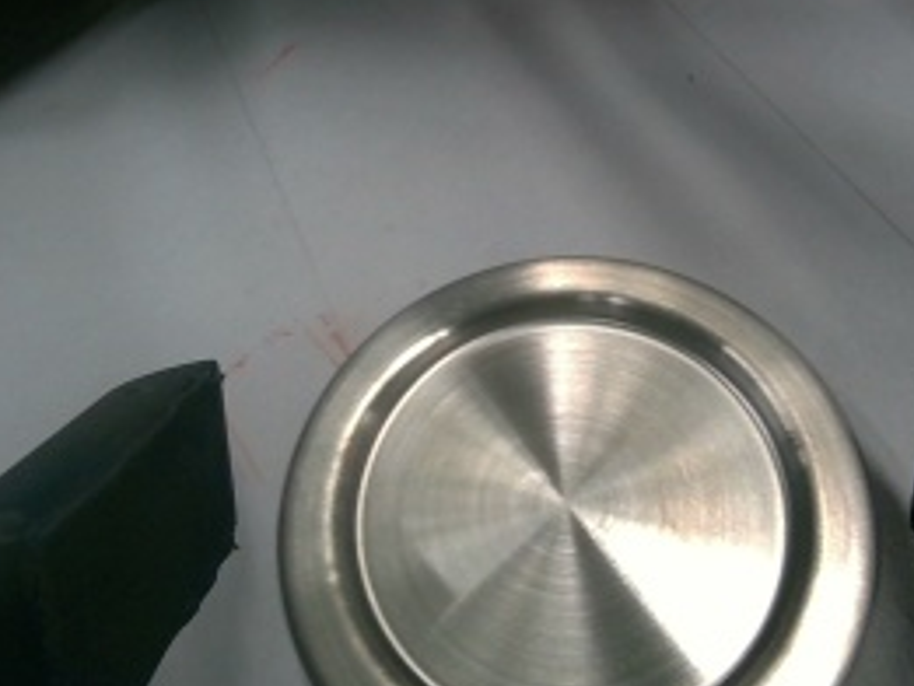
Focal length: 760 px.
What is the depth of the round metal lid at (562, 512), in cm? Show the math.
Real span ~ 7.0 cm
Edge pixels: (285, 512), (866, 512)
Span in the image = 866 - 285 = 581 px
Distance from the camera = focal length * real span / span in the image = 760 * 7.0 / 581 = 9.2 cm
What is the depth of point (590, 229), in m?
0.136
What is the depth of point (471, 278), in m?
0.109
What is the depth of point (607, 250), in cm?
13.3
